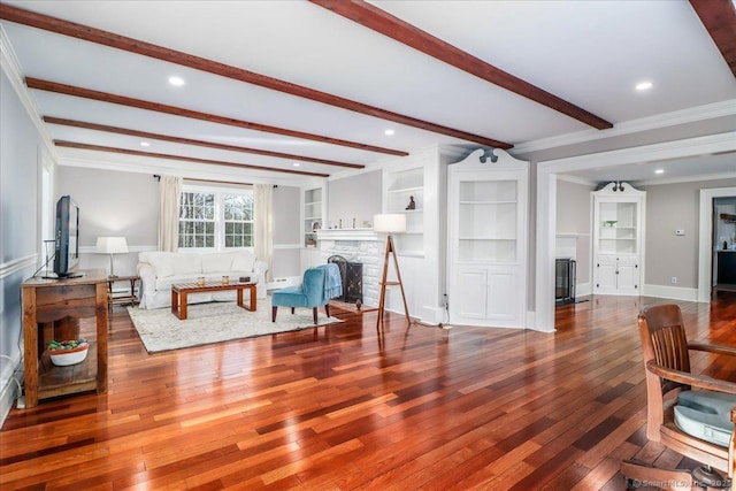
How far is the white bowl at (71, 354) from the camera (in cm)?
311.3
